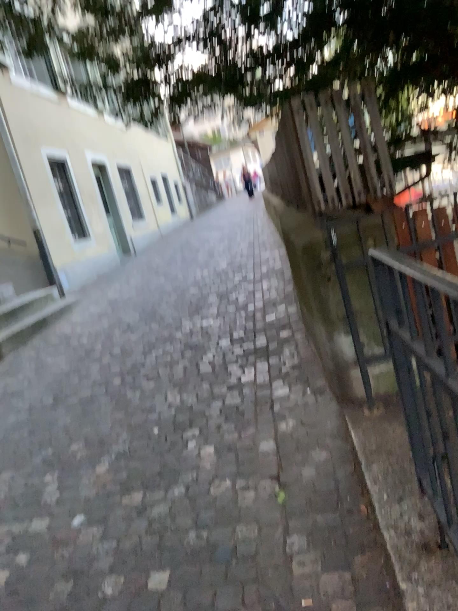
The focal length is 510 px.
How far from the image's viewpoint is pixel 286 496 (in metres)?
2.07

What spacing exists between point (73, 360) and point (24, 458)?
52.4 inches

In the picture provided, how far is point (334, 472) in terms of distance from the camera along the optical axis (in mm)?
2191

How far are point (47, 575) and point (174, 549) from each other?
1.75ft

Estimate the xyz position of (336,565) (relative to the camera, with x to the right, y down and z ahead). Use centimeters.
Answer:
(38, 93, 177)

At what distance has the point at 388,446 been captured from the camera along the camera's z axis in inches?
86.0

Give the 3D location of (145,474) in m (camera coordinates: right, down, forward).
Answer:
(-0.41, 0.87, 2.52)

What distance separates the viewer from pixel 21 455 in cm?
296

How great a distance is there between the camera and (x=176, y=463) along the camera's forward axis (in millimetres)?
2555

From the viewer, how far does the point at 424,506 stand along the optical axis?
1526 millimetres

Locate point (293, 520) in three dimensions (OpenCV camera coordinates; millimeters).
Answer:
(250, 842, 1936)

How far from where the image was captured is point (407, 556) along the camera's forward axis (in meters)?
1.50

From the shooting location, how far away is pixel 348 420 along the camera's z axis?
2.53 meters

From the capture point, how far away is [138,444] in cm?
285

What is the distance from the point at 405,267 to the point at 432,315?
0.12 metres

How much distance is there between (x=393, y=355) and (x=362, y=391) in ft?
4.17
